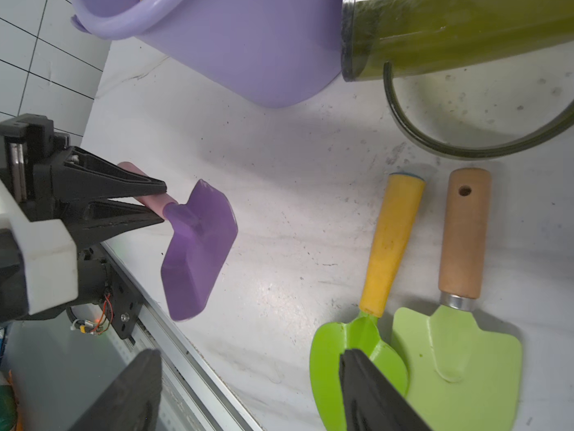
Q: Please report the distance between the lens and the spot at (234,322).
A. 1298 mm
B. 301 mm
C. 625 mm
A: B.
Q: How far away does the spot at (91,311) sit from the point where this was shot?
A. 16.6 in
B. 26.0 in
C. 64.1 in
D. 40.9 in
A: A.
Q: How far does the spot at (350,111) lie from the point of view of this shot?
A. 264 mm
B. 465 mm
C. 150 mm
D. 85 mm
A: A.
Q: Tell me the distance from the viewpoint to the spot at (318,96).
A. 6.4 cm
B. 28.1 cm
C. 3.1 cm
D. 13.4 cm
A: B.
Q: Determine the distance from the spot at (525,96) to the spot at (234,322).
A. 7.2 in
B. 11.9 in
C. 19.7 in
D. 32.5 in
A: B.
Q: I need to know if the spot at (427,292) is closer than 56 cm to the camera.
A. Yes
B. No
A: A.
